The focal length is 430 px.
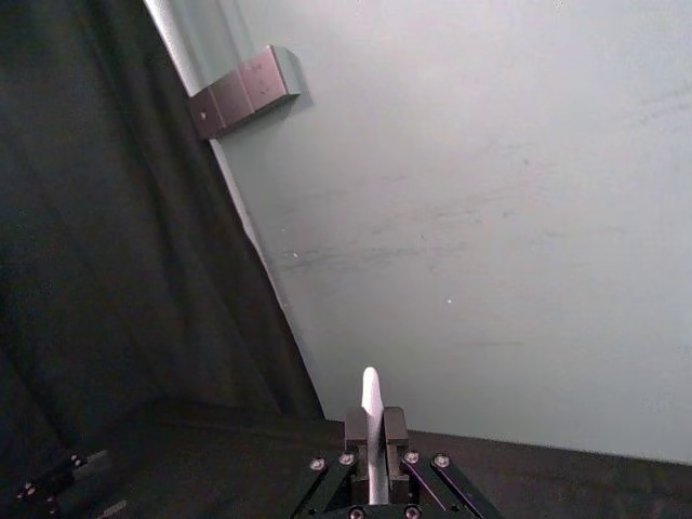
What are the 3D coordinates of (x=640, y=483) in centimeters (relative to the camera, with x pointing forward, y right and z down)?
(35.6, 24.9, 18.9)

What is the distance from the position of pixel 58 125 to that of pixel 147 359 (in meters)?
0.48

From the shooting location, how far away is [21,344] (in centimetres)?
74.0

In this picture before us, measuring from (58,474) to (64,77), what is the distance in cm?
69.1

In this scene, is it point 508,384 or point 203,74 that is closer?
point 508,384

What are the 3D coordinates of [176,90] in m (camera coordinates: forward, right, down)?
(0.870, -0.347, -0.349)

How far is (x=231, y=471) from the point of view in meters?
0.55

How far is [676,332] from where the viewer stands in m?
0.60

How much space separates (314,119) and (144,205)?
390mm

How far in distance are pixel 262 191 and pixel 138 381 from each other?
18.54 inches

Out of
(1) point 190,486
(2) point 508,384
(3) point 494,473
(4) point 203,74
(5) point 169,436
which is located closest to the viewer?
(3) point 494,473

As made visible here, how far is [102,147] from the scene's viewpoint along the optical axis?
81.4 cm

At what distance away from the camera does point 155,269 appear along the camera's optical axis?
34.65 inches

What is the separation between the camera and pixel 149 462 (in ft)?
2.12

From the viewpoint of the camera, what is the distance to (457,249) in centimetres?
72.2

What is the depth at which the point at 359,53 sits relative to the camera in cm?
68.7

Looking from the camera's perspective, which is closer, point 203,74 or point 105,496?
point 105,496

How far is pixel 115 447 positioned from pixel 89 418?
0.13 metres

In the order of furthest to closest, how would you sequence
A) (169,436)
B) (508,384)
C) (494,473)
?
(508,384) → (169,436) → (494,473)

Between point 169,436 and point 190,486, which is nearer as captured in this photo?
point 190,486

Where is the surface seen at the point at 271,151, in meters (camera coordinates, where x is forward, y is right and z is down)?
(0.853, -0.147, -0.217)

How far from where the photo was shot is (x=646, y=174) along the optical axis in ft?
1.80

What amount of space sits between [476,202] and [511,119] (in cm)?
13.4
